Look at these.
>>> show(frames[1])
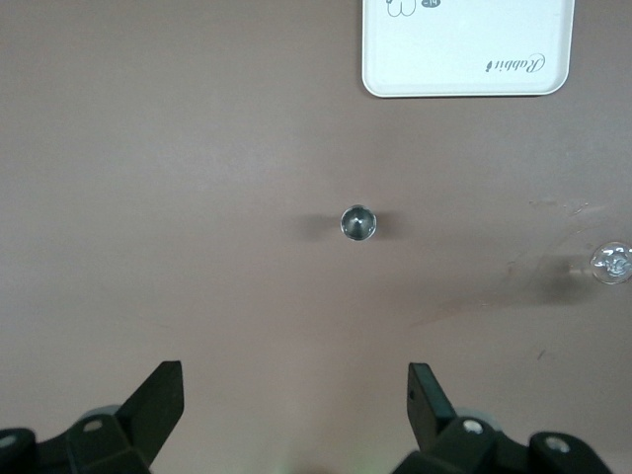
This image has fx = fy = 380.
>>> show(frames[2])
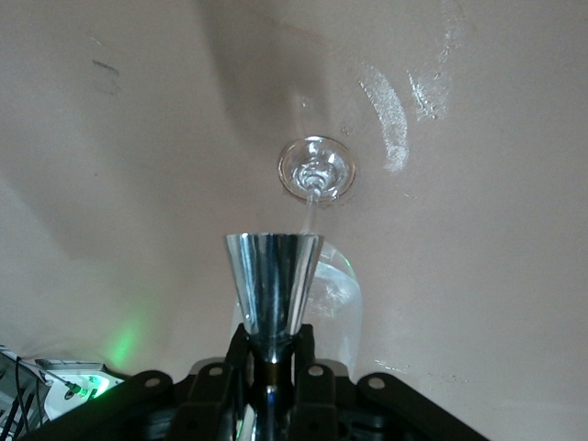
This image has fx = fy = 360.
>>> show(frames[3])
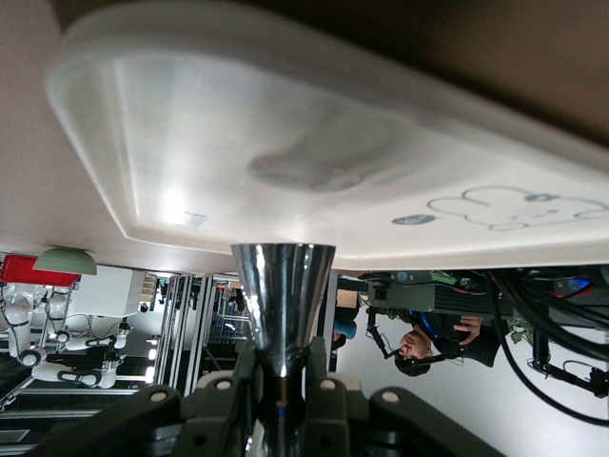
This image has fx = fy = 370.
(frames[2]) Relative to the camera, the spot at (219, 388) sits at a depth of 10.8 centimetres.
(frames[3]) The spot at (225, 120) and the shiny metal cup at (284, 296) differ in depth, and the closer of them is the spot at (225, 120).
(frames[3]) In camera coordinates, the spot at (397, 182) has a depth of 13.2 centimetres.
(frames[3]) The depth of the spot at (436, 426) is 9.7 centimetres.
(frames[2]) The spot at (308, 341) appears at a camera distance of 14.4 centimetres.
